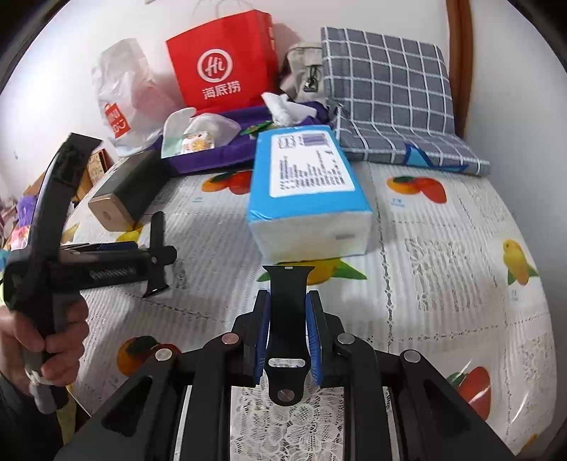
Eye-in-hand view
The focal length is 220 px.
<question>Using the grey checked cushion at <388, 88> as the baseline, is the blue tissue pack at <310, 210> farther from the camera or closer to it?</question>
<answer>closer</answer>
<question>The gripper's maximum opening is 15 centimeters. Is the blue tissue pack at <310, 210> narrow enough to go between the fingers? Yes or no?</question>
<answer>yes</answer>
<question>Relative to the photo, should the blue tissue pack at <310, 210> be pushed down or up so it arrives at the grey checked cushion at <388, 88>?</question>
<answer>up</answer>
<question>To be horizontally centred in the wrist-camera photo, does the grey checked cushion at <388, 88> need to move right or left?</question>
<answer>left</answer>
